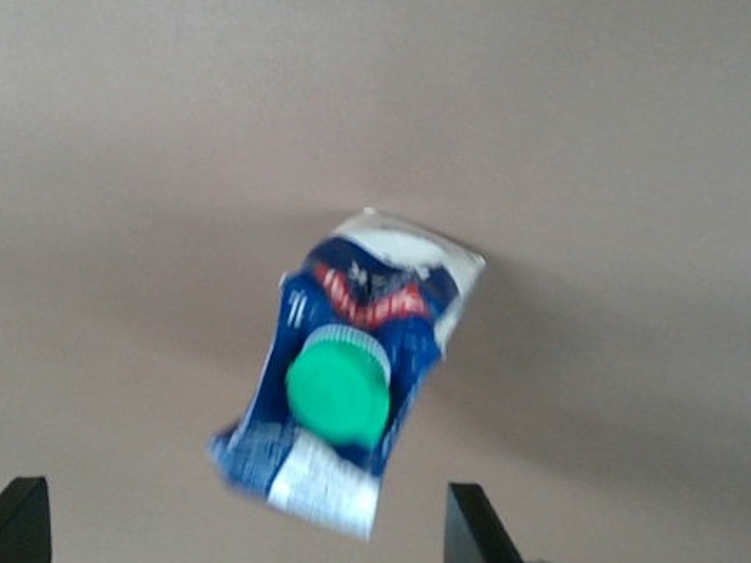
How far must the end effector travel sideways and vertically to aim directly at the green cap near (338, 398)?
2.5 centimetres right; 0.5 centimetres up
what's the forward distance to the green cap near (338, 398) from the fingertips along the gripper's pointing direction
~5.9 centimetres
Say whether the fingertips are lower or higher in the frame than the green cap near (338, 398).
lower
